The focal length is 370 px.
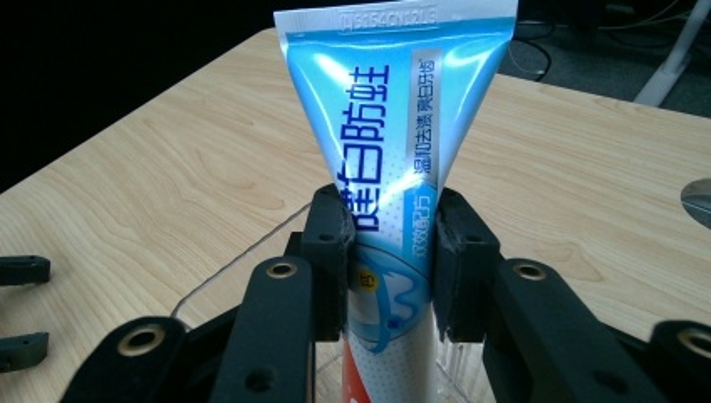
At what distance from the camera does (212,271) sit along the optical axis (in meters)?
0.265

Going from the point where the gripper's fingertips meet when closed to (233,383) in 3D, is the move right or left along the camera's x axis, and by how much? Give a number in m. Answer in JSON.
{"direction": "left", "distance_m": 0.025}

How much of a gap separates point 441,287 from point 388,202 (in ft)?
0.077

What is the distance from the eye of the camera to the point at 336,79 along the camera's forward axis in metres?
0.092

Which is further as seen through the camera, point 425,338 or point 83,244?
point 83,244

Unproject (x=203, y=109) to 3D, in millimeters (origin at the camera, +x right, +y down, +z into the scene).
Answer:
(-171, -103, 412)

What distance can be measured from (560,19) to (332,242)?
6.153ft

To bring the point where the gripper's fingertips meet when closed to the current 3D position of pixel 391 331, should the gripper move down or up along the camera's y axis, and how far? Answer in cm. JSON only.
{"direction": "down", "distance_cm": 2.6}

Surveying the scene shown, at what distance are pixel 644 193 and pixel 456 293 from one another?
0.236 metres

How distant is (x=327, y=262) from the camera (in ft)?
0.252

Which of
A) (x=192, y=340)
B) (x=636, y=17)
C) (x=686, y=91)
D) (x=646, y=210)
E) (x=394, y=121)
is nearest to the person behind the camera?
(x=192, y=340)

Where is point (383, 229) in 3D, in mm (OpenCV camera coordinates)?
(7, 7, 88)

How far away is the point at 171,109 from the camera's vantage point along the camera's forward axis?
0.426 m

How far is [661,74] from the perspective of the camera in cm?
121.4

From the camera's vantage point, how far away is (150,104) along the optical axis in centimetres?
44.4

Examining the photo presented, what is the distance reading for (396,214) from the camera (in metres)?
0.088

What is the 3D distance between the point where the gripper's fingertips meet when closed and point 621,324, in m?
0.165

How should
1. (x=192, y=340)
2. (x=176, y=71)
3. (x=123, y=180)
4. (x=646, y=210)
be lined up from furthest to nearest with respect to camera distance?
(x=176, y=71) → (x=123, y=180) → (x=646, y=210) → (x=192, y=340)

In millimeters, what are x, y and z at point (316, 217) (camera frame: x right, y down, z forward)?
(-9, 4, 86)

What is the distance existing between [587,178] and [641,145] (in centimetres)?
5.4

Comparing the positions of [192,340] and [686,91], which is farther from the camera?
[686,91]

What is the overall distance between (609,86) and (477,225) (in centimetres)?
153.4

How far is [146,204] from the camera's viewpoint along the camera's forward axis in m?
0.324

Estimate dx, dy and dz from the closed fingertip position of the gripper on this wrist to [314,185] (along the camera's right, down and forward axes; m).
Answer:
(-0.042, -0.019, 0.189)

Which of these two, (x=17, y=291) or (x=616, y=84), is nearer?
(x=17, y=291)

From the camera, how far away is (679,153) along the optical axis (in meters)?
0.255

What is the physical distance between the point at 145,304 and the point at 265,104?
23.1cm
